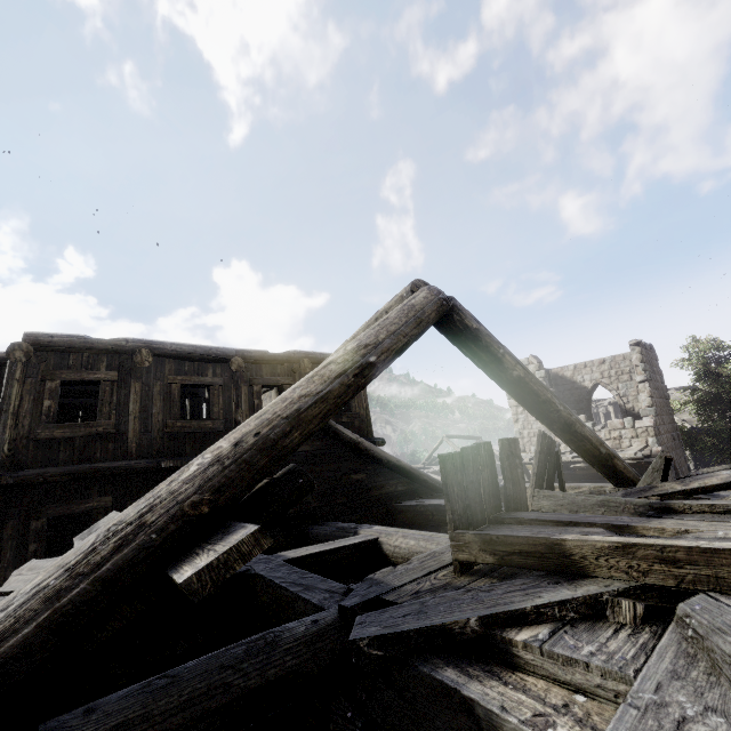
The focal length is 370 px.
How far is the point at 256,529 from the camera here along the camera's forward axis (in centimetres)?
199

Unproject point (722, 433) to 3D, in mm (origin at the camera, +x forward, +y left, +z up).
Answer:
(19938, -19470, -3707)

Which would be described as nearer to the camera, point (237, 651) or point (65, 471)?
point (237, 651)

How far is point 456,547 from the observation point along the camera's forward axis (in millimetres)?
2811

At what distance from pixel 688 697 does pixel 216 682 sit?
2.15 metres

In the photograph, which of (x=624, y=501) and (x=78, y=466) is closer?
(x=624, y=501)

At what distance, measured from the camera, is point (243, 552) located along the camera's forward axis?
1.93 metres

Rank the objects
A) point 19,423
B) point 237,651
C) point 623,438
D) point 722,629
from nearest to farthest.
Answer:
point 722,629 < point 237,651 < point 19,423 < point 623,438

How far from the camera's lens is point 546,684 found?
1.64 metres

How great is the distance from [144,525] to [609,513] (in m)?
3.73

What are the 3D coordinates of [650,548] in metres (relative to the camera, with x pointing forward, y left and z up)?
(1.92, -1.50, -0.96)

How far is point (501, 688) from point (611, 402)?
3643cm

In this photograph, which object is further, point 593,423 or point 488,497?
point 593,423

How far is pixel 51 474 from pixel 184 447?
97.3 inches

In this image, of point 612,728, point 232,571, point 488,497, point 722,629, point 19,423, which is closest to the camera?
point 612,728

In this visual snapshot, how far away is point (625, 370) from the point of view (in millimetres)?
20875

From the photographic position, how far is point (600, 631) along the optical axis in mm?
1777

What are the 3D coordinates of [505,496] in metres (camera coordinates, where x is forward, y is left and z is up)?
(3.31, -1.27, -1.18)

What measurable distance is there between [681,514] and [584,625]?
123 cm

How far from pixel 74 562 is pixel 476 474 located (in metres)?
2.80

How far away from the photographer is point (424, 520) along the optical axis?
7371 mm

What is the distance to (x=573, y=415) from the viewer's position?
5.42m

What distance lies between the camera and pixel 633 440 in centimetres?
1584
